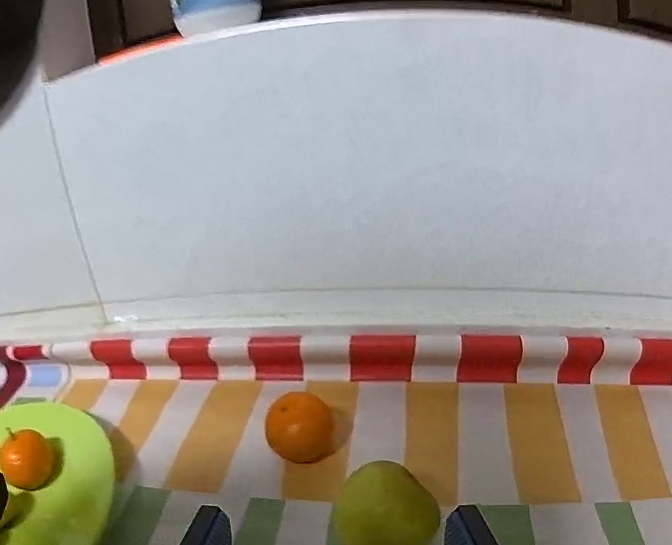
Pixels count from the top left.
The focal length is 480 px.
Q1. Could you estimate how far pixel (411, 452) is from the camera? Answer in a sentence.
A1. The z-distance from the camera to pixel (411, 452) is 27.0 centimetres.

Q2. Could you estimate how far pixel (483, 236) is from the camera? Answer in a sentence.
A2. The z-distance from the camera to pixel (483, 236) is 30.9 centimetres.

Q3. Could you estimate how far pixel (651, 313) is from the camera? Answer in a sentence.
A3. The z-distance from the camera to pixel (651, 313) is 30.6 centimetres.

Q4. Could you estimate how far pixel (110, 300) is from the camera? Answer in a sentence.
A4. The z-distance from the camera to pixel (110, 300) is 36.6 centimetres.

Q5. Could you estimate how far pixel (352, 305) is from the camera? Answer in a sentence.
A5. The z-distance from the camera to pixel (352, 305) is 33.9 centimetres.

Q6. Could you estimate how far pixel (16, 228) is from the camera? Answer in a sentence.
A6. The z-distance from the camera to pixel (16, 228) is 34.6 centimetres.

